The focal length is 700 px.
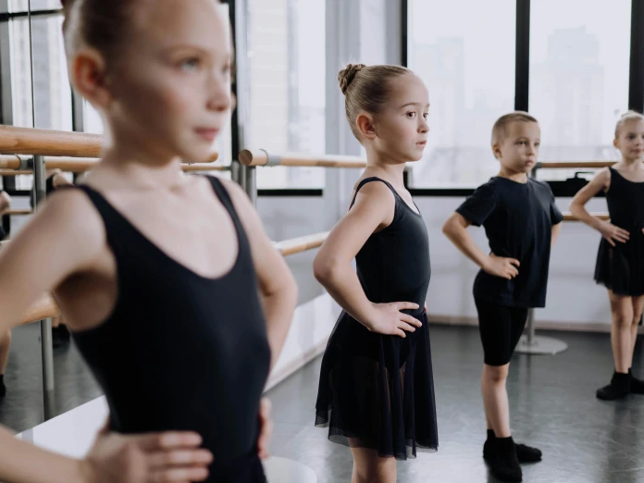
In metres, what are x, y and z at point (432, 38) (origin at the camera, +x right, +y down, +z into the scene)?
(0.72, -1.32, 4.56)

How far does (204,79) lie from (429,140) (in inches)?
161

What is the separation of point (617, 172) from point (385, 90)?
79.7 inches

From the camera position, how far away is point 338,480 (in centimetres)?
209

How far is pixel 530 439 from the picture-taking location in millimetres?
2428

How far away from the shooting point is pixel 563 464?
2216 millimetres

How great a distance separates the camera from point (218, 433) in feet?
2.05

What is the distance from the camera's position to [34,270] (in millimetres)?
511

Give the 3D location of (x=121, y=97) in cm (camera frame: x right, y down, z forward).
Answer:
(-17, -12, 58)

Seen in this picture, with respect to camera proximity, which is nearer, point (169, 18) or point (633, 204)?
point (169, 18)

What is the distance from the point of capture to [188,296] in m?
0.59

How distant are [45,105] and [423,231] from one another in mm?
4113

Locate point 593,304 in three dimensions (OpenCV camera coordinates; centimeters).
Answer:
(162, 38, 420)

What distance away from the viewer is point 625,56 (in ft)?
13.7

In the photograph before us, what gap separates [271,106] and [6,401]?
3126mm

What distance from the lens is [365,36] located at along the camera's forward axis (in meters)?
4.13

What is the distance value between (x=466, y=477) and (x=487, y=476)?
2.6 inches

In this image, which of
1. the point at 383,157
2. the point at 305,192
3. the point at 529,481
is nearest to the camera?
the point at 383,157

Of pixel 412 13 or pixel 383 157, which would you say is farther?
pixel 412 13

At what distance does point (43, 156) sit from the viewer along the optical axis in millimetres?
1524

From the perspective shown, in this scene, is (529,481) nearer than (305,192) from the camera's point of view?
Yes

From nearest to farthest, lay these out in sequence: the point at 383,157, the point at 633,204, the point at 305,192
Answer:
the point at 383,157, the point at 633,204, the point at 305,192

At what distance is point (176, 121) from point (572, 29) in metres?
4.18
